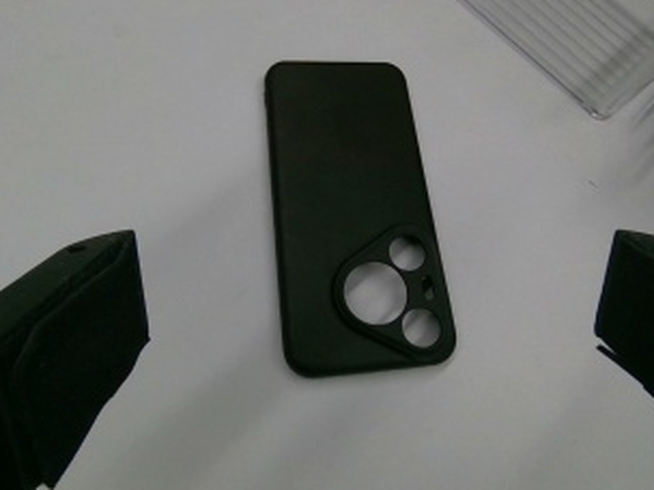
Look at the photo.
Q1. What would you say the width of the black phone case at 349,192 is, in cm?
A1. 7.5

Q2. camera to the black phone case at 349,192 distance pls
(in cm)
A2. 22.8

